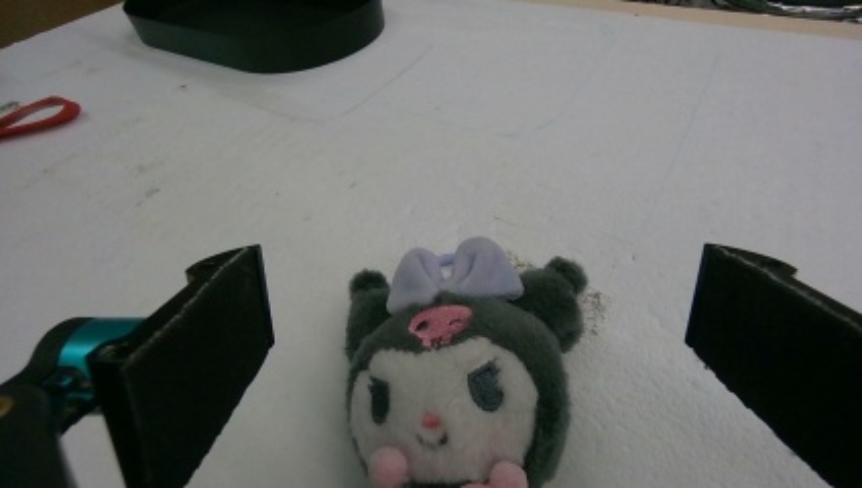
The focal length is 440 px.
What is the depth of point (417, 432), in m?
0.105
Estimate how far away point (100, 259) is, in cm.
23.2
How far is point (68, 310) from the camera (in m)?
0.210
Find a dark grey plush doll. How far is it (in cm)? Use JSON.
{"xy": [458, 371], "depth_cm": 10.9}
